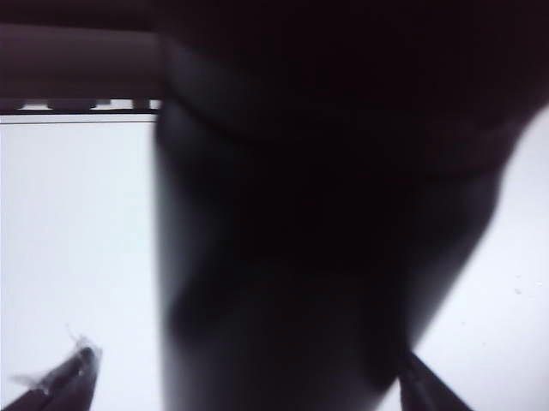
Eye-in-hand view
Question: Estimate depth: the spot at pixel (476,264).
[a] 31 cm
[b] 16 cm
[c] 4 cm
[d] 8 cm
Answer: [a] 31 cm

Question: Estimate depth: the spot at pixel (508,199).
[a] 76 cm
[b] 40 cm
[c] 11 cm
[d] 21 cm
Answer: [b] 40 cm

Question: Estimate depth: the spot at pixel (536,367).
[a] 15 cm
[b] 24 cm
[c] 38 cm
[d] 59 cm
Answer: [b] 24 cm

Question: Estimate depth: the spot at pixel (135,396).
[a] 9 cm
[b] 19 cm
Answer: [b] 19 cm

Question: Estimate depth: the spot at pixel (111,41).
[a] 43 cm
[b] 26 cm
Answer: [a] 43 cm

